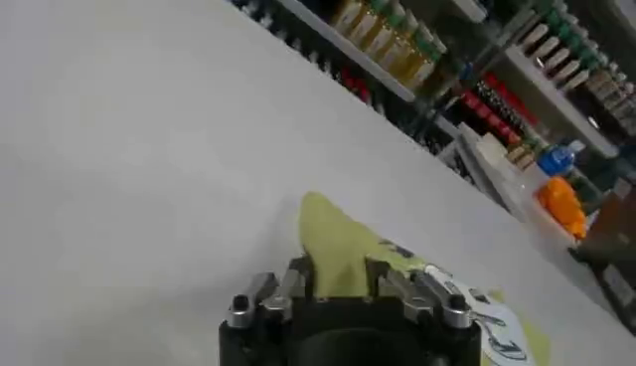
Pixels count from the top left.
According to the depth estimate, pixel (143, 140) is 21.7cm from the camera.
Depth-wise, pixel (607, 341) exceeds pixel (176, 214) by 37.2cm.
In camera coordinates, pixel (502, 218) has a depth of 65.8cm.
